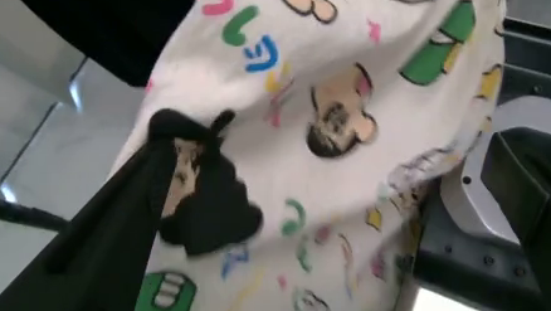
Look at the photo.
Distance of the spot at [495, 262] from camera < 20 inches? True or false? True
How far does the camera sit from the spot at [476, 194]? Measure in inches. 13.7 inches
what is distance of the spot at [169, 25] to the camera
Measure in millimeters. 729 millimeters
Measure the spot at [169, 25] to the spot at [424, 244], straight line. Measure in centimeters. 57.8 centimeters
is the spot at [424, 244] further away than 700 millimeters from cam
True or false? False
